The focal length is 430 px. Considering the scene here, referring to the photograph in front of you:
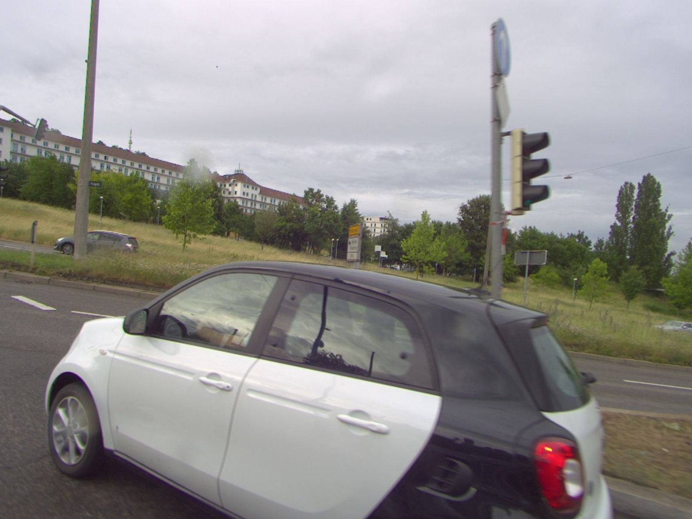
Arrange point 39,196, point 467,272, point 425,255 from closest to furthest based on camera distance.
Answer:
point 425,255, point 467,272, point 39,196

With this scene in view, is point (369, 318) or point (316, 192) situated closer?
point (369, 318)

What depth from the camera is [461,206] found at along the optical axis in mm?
74205

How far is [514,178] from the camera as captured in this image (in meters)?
4.73

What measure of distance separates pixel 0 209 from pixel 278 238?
128ft

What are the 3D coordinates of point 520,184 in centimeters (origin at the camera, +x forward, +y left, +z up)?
(463, -184, 76)

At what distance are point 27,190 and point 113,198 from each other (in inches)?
1075

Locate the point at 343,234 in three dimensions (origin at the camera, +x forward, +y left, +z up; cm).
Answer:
(7651, 56, 432)

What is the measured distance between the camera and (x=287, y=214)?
71695mm

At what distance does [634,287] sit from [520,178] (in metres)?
79.5

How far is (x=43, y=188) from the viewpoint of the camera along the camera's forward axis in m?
76.1

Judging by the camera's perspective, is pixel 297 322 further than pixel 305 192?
No

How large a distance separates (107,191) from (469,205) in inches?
2315

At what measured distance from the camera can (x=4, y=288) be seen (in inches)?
372

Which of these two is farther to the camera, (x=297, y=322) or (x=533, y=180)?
(x=533, y=180)

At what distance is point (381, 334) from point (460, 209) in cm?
7449

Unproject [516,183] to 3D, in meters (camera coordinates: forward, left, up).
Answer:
(4.67, -1.82, 0.78)

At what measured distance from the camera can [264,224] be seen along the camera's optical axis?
182ft

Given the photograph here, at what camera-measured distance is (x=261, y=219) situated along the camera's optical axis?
180ft

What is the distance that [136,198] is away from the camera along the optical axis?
74.5 metres

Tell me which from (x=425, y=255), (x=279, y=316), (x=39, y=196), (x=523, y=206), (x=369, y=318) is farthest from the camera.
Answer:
(x=39, y=196)

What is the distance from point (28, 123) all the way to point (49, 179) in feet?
230

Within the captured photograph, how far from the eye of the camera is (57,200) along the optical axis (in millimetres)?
77522
